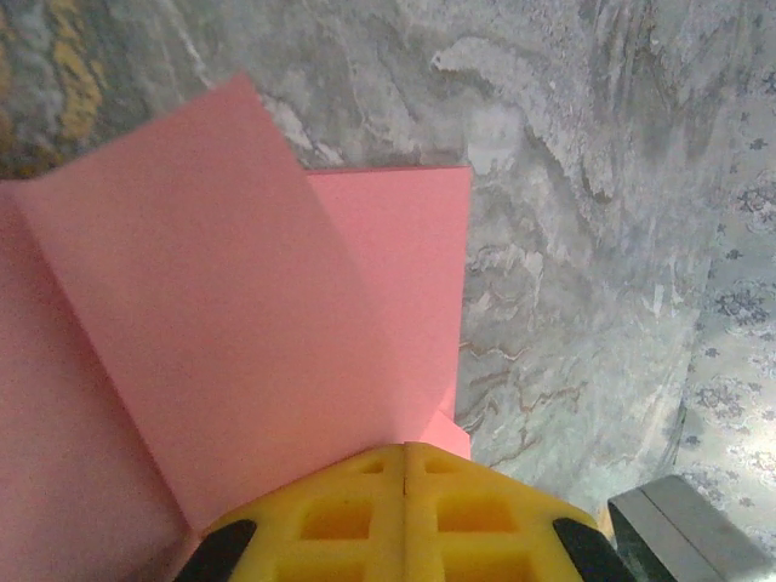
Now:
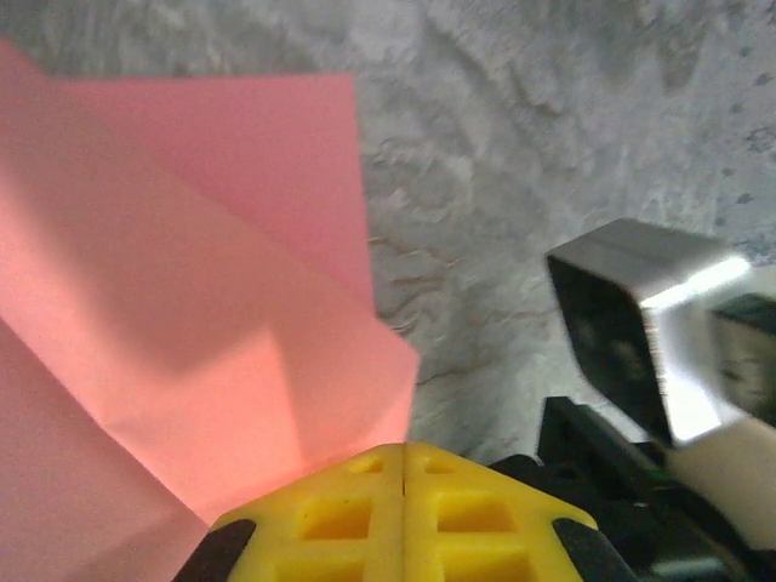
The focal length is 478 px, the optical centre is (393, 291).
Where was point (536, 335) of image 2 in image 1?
[569, 410]
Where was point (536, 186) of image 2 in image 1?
[586, 269]
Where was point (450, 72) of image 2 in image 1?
[537, 174]
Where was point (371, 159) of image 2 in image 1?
[470, 267]
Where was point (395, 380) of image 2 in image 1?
hidden
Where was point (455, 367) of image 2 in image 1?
[506, 454]
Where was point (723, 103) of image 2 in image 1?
[725, 168]
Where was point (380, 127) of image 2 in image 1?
[479, 236]
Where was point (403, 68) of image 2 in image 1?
[503, 176]
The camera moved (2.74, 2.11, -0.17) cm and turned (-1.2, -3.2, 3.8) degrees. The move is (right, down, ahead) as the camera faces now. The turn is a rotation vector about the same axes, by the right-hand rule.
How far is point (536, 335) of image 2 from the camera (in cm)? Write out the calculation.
Same point in image 1: (569, 410)
Lens distortion: small
With the camera's turn undone = (569, 410) rotated by (1.2, 3.2, -3.8) degrees = (606, 389)
Shift in x = 606 - 536 = 70 px
Pixels from centre = 606 - 393 = 213 px
Depth = (focal length * move right - pixels from centre * move ahead) / shift = (478 * 2.74 - 213 * (-0.17)) / 70 = (1309.72 - (-36.21)) / 70 = 1345.93 / 70 = 19.2 cm
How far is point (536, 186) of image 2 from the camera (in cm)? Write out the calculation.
Same point in image 1: (586, 269)
Lens distortion: small
With the camera's turn undone = (586, 269) rotated by (1.2, 3.2, -3.8) degrees = (616, 244)
Shift in x = 616 - 536 = 80 px
Pixels from centre = 616 - 393 = 223 px
Depth = (focal length * move right - pixels from centre * move ahead) / shift = (478 * 2.74 - 223 * (-0.17)) / 80 = (1309.72 - (-37.91)) / 80 = 1347.63 / 80 = 16.8 cm
